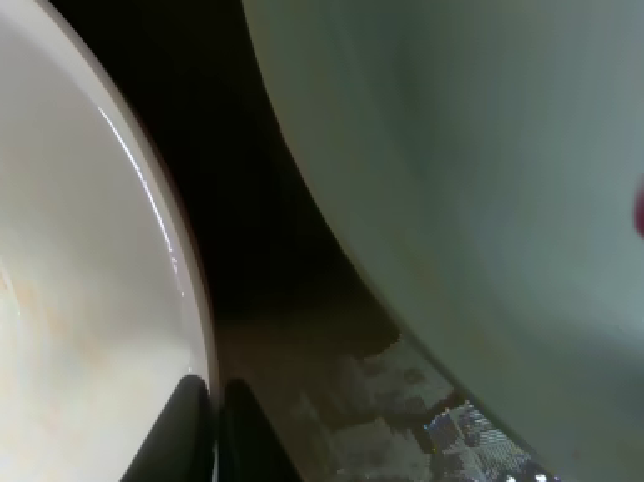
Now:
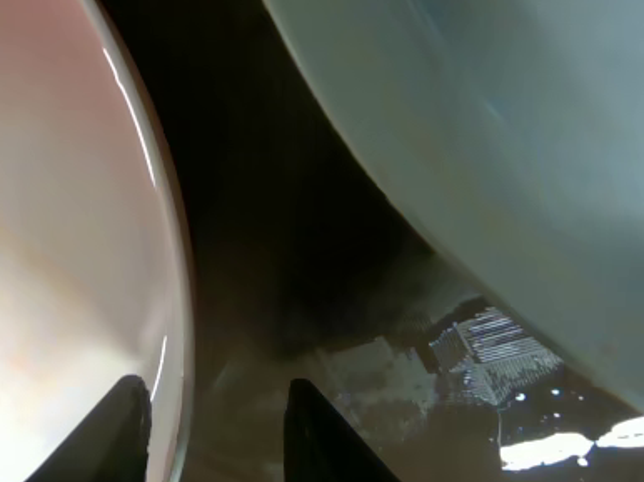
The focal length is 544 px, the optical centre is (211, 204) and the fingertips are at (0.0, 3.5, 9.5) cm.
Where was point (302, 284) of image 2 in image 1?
[309, 366]
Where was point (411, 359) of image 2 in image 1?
[407, 439]
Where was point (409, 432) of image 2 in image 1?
out of view
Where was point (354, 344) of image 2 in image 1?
[355, 423]
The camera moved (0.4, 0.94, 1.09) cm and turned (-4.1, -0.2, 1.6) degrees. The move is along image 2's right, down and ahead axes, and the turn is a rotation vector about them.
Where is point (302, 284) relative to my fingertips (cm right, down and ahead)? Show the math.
Match in image 1: (309, 366)
Lens distortion: small
Without the rotation = (309, 366) rotated by (4.1, 0.2, -1.6) degrees = (313, 322)
Parallax in y = 322 − 284 = 38 px
Pixels from centre = 322 − 204 = 118 px
Depth = (focal length × move down − pixels from centre × move ahead) / parallax = (544 × 0.94 − 118 × 1.09) / 38 = (511.36 − 128.62) / 38 = 382.74 / 38 = 10.1 cm
Right of the camera = (x − centre x) × depth / focal length = (302 − 211) × 10.1 / 544 = 1.7 cm
Down from the camera = (y − centre y) × depth / focal length = (284 − 204) × 10.1 / 544 = 1.5 cm
Offset = (right, down, depth) − fingertips = (1.7, 1.5, 10.1) − (0.0, 3.5, 9.5) = (1.7, -2.0, 0.6) cm
Between the fingers? maybe
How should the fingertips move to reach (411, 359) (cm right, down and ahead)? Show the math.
Match in image 1: (407, 439)
Lens distortion: small
Without the rotation = (407, 439) rotated by (4.1, 0.2, -1.6) degrees = (410, 389)
Parallax in y = 389 − 359 = 30 px
Pixels from centre = 389 − 204 = 185 px
Depth = (focal length × move down − pixels from centre × move ahead) / parallax = (544 × 0.94 − 185 × 1.09) / 30 = (511.36 − 201.65) / 30 = 309.71 / 30 = 10.3 cm
Right of the camera = (x − centre x) × depth / focal length = (411 − 211) × 10.3 / 544 = 3.8 cm
Down from the camera = (y − centre y) × depth / focal length = (359 − 204) × 10.3 / 544 = 2.9 cm
Offset = (right, down, depth) − fingertips = (3.8, 2.9, 10.3) − (0.0, 3.5, 9.5) = (3.8, -0.6, 0.8) cm
Between the fingers? maybe
